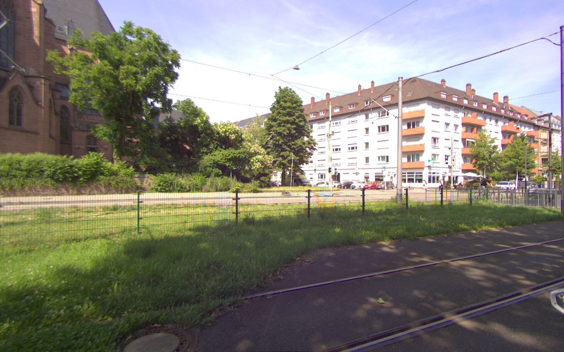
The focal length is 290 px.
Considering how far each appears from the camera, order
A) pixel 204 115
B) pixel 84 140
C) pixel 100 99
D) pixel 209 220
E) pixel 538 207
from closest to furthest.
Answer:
pixel 209 220, pixel 538 207, pixel 100 99, pixel 204 115, pixel 84 140

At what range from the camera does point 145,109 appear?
29217 millimetres

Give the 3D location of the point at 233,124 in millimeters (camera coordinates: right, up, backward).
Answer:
(-5886, 5961, -33371)

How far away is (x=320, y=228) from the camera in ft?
25.2

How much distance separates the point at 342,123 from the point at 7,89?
5281 centimetres

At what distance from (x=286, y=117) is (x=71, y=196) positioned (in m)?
31.3

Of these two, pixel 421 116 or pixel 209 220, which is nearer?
pixel 209 220

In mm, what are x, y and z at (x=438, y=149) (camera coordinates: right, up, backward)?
(28091, 5051, -52594)

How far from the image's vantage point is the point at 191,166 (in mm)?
35902

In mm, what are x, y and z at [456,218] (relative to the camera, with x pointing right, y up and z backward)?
(5734, -1303, -9637)

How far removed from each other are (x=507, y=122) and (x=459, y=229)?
2954 inches

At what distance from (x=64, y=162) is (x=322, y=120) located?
173ft

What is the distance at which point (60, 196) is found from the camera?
21523 mm

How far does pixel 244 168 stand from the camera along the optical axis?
4024 centimetres

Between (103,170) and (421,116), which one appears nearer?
(103,170)

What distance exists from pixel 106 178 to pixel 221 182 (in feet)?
38.8

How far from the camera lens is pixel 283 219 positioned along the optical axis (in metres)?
9.19

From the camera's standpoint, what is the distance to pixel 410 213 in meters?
11.5

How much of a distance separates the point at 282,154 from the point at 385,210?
3794 cm

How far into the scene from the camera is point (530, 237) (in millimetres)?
7399

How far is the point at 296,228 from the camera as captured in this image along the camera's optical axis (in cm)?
821

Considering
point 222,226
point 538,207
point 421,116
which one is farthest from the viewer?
point 421,116
